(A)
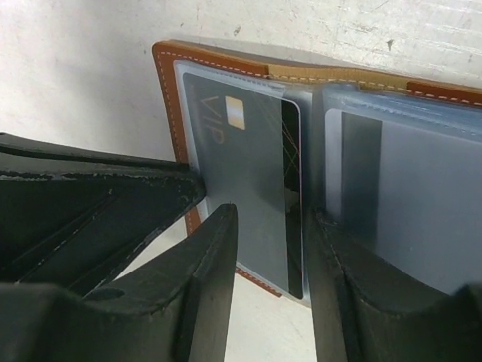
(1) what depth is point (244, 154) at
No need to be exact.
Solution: ~16cm
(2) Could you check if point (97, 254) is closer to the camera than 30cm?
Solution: yes
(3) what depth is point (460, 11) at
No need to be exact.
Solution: ~10cm
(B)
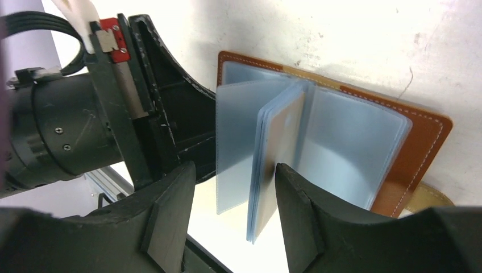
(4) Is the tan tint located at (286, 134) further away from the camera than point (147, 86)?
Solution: yes
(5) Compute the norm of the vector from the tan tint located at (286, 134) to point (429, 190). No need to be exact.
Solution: ~9cm
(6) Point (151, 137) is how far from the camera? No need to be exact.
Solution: ~14cm
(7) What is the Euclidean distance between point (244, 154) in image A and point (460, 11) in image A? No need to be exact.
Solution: ~9cm
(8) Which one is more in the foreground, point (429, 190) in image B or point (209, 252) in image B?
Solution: point (429, 190) in image B
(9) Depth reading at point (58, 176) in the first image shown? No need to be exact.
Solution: ~15cm
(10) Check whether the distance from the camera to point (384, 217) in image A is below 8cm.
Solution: no
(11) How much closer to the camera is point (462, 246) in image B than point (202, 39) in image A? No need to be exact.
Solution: 13cm
